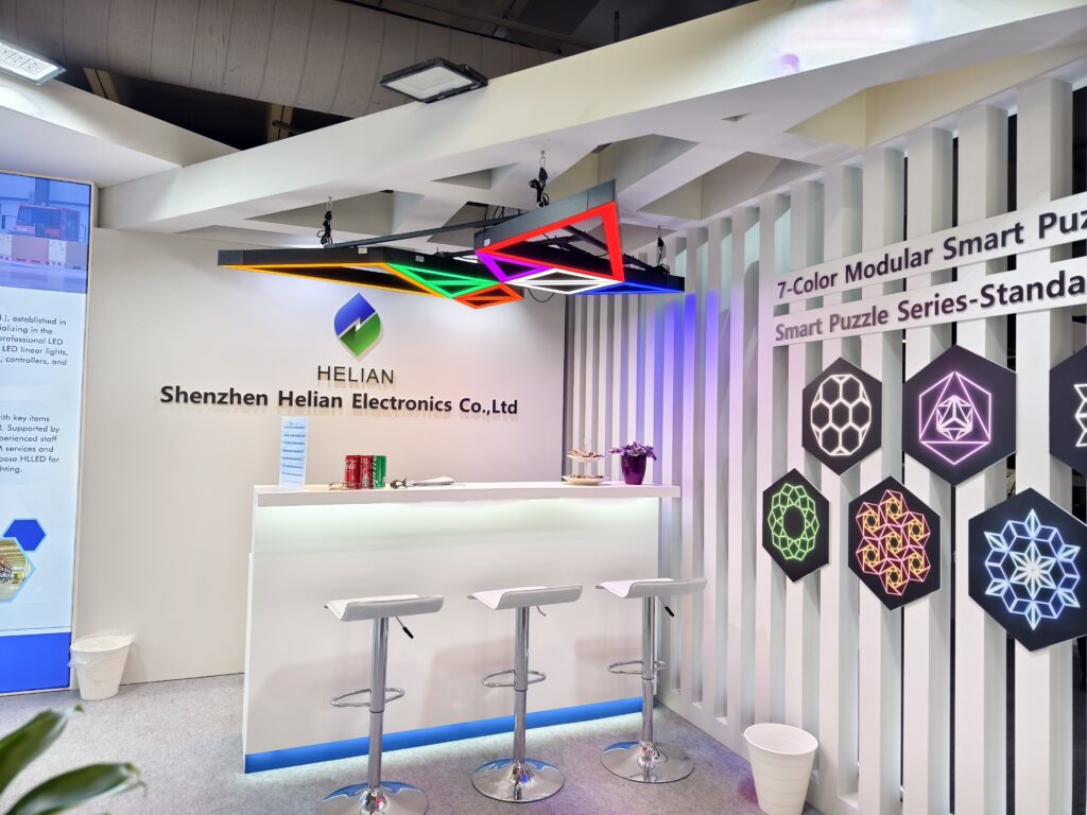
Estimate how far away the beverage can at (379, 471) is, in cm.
319.6
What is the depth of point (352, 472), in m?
3.10
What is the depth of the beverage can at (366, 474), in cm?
316.0
